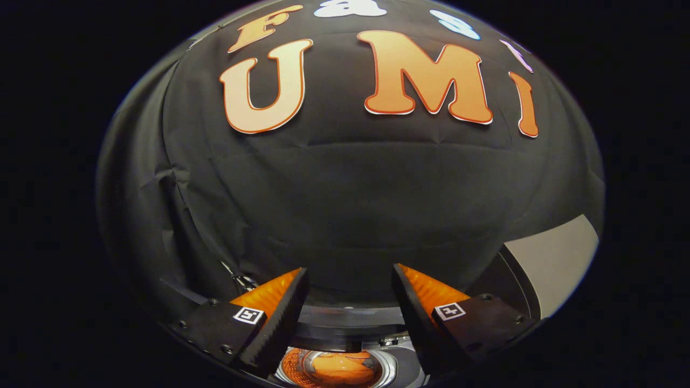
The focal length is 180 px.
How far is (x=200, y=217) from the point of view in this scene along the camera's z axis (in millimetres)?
560

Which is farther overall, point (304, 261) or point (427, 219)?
point (304, 261)

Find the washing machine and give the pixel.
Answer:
[399,372]

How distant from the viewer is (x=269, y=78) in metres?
0.357

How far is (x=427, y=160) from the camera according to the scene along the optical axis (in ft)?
1.410

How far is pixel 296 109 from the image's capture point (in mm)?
396

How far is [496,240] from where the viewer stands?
53.3 cm

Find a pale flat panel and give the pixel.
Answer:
(554,258)

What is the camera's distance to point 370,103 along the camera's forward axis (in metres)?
0.376

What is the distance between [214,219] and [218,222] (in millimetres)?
20

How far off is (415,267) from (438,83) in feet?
2.347

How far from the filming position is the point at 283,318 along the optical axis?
7.7 cm

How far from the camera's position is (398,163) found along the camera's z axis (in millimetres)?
441

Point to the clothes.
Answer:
(339, 367)

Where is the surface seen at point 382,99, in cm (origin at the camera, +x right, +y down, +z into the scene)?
(8.3, -29.0, 36.9)

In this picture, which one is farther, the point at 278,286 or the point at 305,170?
the point at 305,170

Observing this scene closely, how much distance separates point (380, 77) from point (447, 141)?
0.869 ft

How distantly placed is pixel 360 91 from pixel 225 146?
0.474m

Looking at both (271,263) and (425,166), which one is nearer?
(425,166)

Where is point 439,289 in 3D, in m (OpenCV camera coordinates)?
(0.063, 0.071, 0.098)
